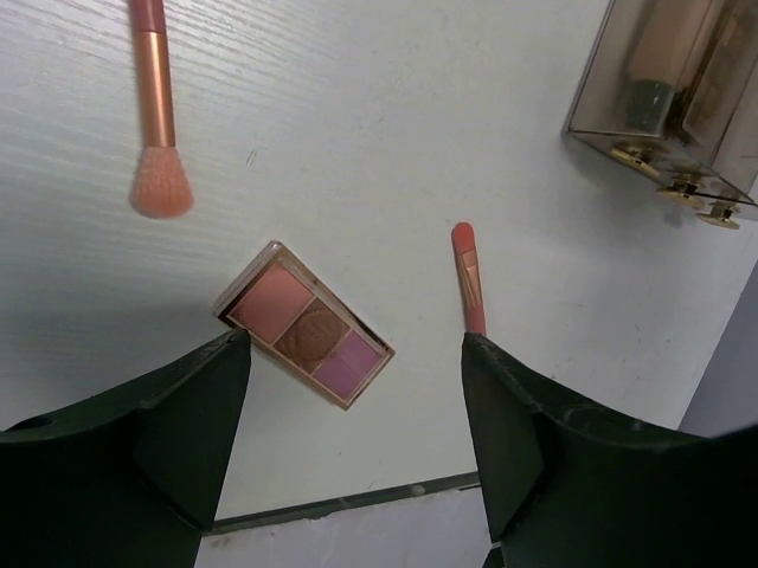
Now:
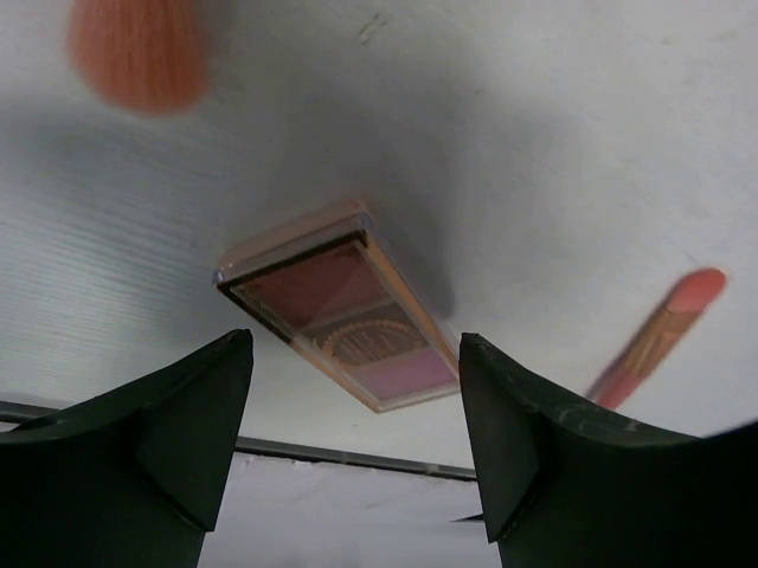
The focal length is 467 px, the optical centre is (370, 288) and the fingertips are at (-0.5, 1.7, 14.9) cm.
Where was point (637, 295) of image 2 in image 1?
[438, 252]
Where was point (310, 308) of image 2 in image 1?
[271, 319]
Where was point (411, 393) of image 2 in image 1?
[359, 380]
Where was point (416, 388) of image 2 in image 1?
[360, 373]
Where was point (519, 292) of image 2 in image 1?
[379, 273]
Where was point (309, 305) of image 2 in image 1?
[270, 317]
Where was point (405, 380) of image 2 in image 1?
[350, 367]
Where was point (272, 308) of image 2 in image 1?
[251, 326]
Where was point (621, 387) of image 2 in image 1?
[475, 317]
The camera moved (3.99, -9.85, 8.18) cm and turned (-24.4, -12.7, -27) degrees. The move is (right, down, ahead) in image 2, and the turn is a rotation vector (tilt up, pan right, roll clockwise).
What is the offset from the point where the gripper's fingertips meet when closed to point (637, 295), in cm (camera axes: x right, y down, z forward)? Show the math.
Match in image 1: (438, 252)
Lens distortion: small
Corrected for the turn = (438, 252) rotated by (24.4, 12.7, 27) degrees = (625, 101)
Parallax in y = 101 - 295 = -194 px
Pixels from centre = 101 - 288 = -187 px
Depth = (focal length × move down - pixels from centre × move ahead) / parallax = (467 × (-9.85) - (-187) × 8.18) / (-194) = (-4599.95 - (-1529.66)) / (-194) = -3070.29 / (-194) = 15.8 cm
Right of the camera ≈ 9.2 cm
Down from the camera ≈ 0.2 cm
Offset = (right, down, depth) - fingertips = (9.2, 0.2, 15.8) - (-0.5, 1.7, 14.9) = (9.7, -1.5, 0.9) cm
Between the fingers? no
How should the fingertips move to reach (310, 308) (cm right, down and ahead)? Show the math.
Match in image 1: (271, 319)
Lens distortion: small
Corrected for the turn = (271, 319) rotated by (24.4, 12.7, 27) degrees = (415, 93)
Parallax in y = 93 - 308 = -215 px
Pixels from centre = 93 - 288 = -195 px
Depth = (focal length × move down - pixels from centre × move ahead) / parallax = (467 × (-9.85) - (-195) × 8.18) / (-215) = (-4599.95 - (-1595.1)) / (-215) = -3004.85 / (-215) = 14.0 cm
Right of the camera = (x - centre x) × depth / focal length = (310 - 370) × 14.0 / 467 = -1.8 cm
Down from the camera = (y - centre y) × depth / focal length = (308 - 288) × 14.0 / 467 = 0.6 cm
Offset = (right, down, depth) - fingertips = (-1.8, 0.6, 14.0) - (-0.5, 1.7, 14.9) = (-1.3, -1.1, -0.9) cm
Between the fingers? maybe
